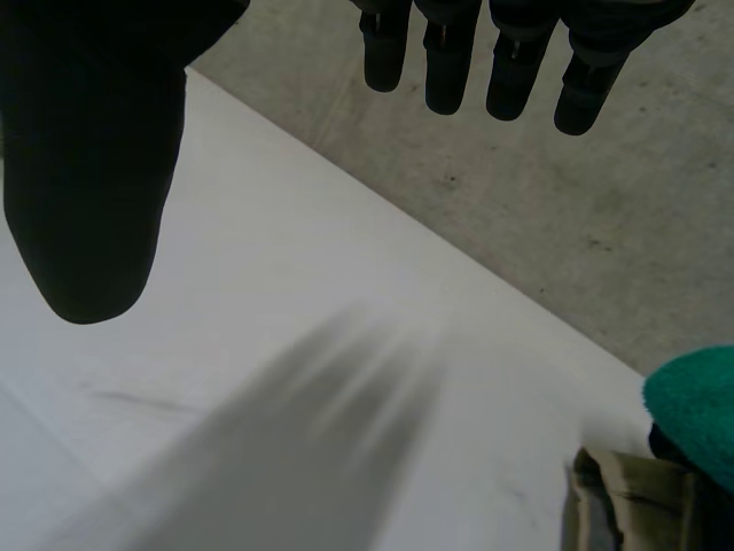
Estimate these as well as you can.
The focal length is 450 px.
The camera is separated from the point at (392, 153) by 26 inches.
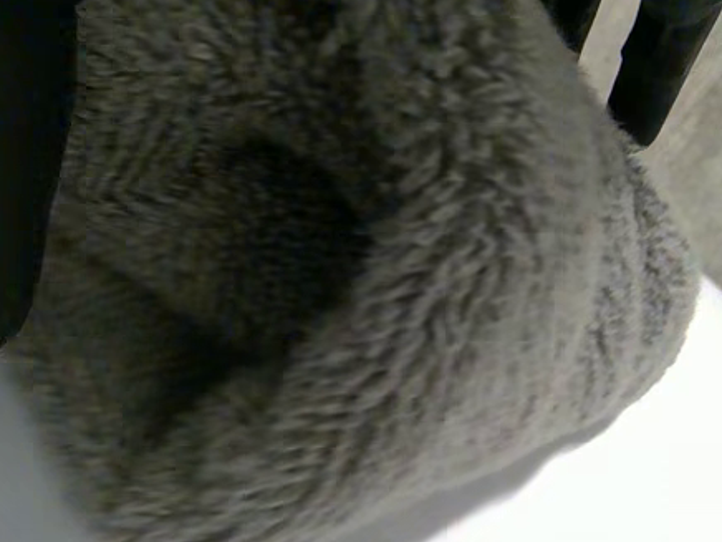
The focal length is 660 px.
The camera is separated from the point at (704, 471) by 16 inches.
